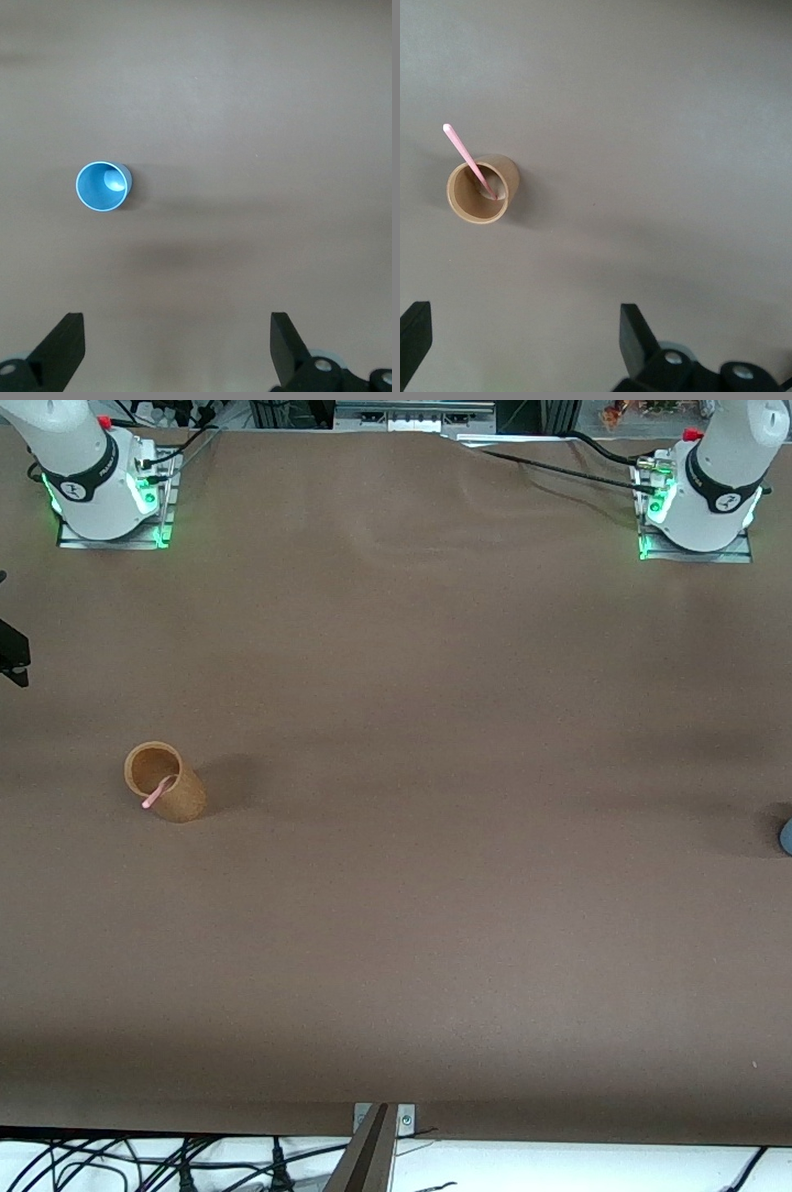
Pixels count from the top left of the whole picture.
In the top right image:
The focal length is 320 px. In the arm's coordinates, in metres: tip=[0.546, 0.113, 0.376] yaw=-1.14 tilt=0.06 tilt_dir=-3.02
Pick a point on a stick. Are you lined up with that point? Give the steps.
Stick: pixel (471, 160)
Where the gripper would land: (545, 190)
Gap right in the image ≈ -0.083 m
Gap up in the image ≈ 0.061 m
Image right, in the arm's axes = (cos(yaw), sin(yaw)) = (cos(-1.14), sin(-1.14)) = (0.418, -0.909)
Image up, in the arm's axes = (-sin(yaw), cos(yaw)) = (0.909, 0.418)
Move = gap right × image right + gap up × image up = -0.083 × (0.418, -0.909) + 0.061 × (0.909, 0.418) = (0.021, 0.101) m
Goal = tip + move = (0.546, 0.113) + (0.021, 0.101) = (0.567, 0.214) m
Distance to move = √(0.021² + 0.101²) = 0.103 m
Lined up (within 0.02 m)? 0.103 ≥ 0.02, so no
